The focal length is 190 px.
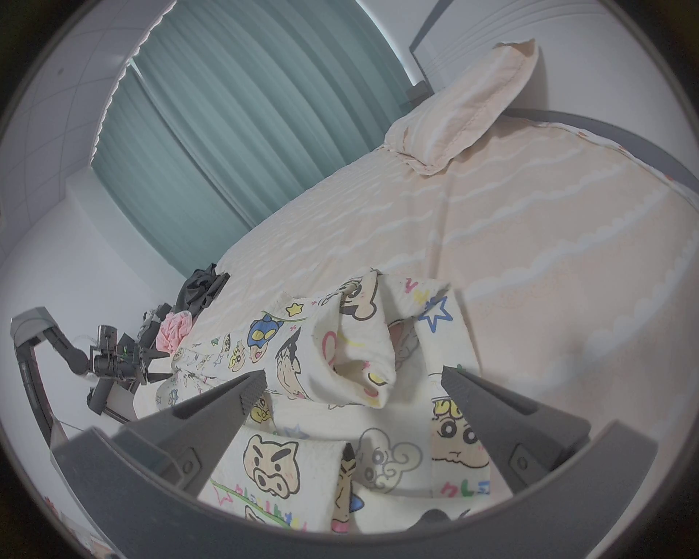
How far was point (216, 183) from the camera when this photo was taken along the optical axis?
1.38 meters

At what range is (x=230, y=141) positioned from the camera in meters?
1.16

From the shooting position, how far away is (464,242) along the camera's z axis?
0.17 meters

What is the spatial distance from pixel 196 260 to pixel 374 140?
2.33 m

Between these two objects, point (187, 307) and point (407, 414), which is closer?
point (407, 414)

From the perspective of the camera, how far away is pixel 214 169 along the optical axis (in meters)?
1.29

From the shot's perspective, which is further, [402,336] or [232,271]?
[232,271]

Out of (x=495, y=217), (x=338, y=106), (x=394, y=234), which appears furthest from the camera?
(x=338, y=106)

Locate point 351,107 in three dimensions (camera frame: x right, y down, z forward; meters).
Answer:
(0.020, -1.234, 1.058)

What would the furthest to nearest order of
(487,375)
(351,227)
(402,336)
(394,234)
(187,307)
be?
(187,307) > (351,227) > (394,234) > (402,336) > (487,375)

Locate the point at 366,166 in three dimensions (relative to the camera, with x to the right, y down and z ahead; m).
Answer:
(0.067, -0.446, 0.676)

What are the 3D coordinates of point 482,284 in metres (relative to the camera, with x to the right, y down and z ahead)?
(0.106, 0.004, 0.131)

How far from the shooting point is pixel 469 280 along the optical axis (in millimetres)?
139

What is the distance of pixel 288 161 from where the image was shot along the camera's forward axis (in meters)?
1.30

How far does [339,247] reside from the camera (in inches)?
11.40

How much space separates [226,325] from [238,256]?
26.21 inches

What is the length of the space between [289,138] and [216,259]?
5.077ft

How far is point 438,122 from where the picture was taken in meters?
0.29

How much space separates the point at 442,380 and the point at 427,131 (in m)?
0.45

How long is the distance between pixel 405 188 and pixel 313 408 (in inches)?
13.95

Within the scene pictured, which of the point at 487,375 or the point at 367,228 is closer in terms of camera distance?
the point at 487,375

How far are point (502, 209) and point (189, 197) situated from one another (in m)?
2.29

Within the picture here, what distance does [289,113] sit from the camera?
3.474 feet
